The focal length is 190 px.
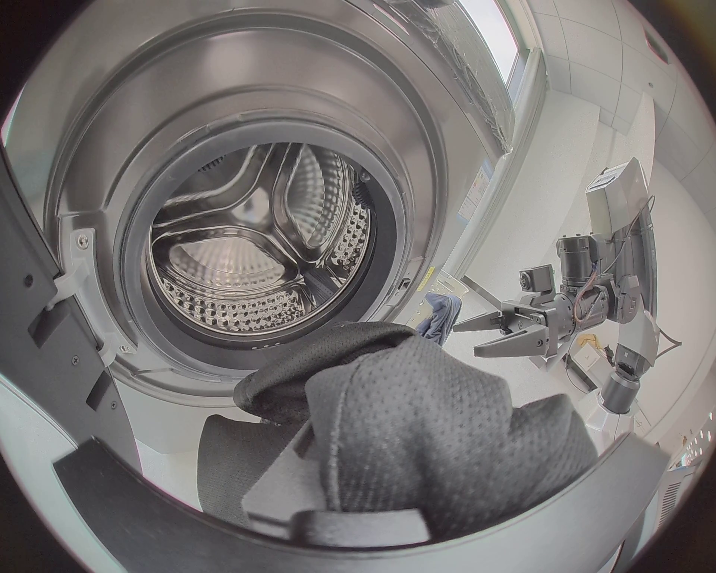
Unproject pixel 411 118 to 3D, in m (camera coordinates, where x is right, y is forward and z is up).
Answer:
(0.051, 0.142, 0.158)

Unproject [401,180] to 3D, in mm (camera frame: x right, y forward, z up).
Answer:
(46, 186, 112)

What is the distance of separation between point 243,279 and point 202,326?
0.796ft

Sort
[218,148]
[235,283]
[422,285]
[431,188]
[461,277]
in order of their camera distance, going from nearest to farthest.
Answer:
[218,148], [431,188], [422,285], [235,283], [461,277]

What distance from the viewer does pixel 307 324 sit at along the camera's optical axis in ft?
1.124

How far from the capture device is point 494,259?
74.90 inches

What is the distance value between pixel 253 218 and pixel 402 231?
1.070ft

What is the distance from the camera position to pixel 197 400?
198 mm

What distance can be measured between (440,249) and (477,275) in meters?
2.184

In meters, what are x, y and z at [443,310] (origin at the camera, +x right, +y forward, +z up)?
(0.293, 0.625, -0.082)

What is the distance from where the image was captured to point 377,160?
153 mm

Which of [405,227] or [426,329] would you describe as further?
[426,329]

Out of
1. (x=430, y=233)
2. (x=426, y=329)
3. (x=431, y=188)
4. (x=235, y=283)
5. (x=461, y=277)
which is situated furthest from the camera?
(x=461, y=277)

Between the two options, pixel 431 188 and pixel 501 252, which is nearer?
pixel 431 188

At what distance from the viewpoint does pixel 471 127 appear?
0.173m

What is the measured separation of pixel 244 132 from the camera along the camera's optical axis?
89mm

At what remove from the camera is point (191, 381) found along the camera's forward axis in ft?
0.596

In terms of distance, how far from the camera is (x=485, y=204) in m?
1.432

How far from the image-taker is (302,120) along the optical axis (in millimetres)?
104

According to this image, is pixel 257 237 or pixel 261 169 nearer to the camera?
pixel 261 169

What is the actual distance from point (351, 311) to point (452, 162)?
270 mm

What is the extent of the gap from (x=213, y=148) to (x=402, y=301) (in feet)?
1.123

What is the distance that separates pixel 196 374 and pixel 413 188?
1.127 ft
